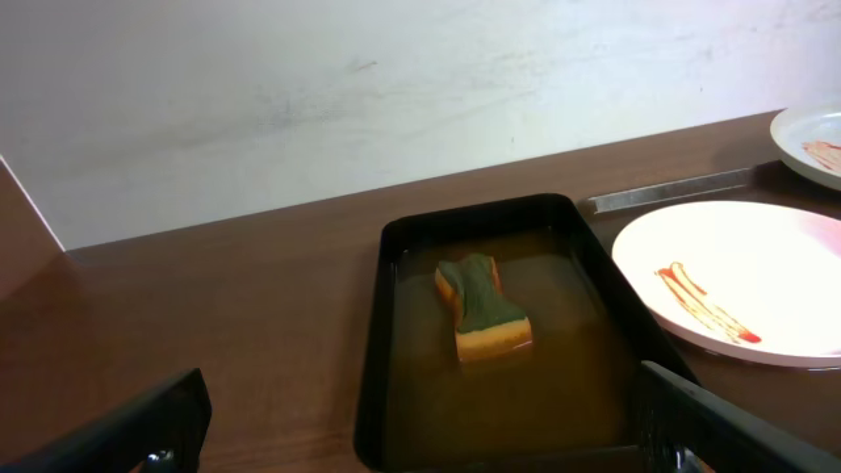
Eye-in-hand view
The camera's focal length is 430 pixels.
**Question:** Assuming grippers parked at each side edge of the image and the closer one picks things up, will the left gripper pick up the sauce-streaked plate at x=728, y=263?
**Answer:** No.

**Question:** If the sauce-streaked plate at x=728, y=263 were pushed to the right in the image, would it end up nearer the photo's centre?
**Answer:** No.

